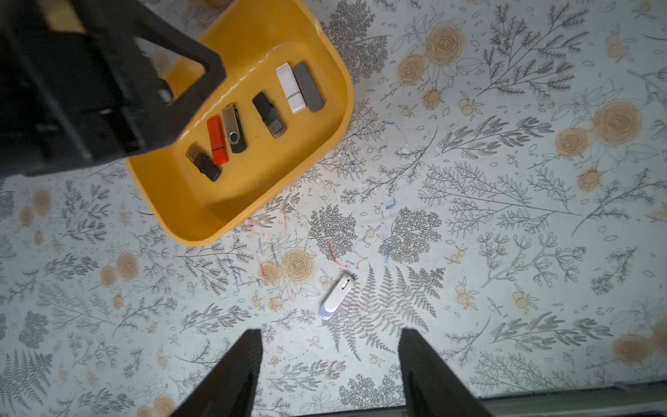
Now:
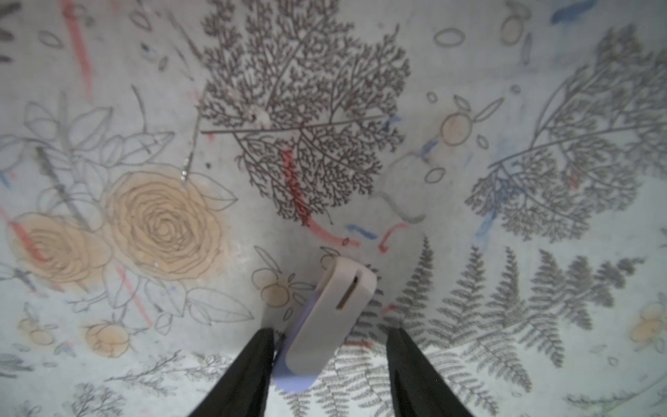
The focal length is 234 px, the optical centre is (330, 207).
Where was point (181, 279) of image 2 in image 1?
[300, 280]
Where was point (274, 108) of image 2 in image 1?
[325, 232]
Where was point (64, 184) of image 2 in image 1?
[275, 253]
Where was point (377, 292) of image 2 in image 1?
[358, 283]
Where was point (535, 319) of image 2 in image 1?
[416, 294]
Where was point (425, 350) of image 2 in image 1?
[379, 308]
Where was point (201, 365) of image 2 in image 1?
[302, 315]
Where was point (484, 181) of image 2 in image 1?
[382, 246]
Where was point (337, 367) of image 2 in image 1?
[348, 316]
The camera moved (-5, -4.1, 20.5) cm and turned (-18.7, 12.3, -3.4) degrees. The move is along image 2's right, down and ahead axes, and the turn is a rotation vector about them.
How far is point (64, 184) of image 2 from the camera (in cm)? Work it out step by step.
Same point in image 1: (275, 253)
Lens distortion: small
Without the rotation = (275, 253) rotated by (18.7, -12.3, 3.4) degrees = (218, 171)
Parallax in x = 218 − 64 = 154 px
Pixels from centre = 218 − 330 = -112 px
Depth = (focal length × move right − pixels from centre × move ahead) / parallax = (234 × (-5) − (-112) × 20.5) / 154 = (-1170 − (-2296)) / 154 = 1126 / 154 = 7.3 cm
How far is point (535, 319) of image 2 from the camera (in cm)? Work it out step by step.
Same point in image 1: (416, 294)
Lens distortion: small, but non-square pixels can throw off triangulation
Depth by eye ≈ 9.6 cm
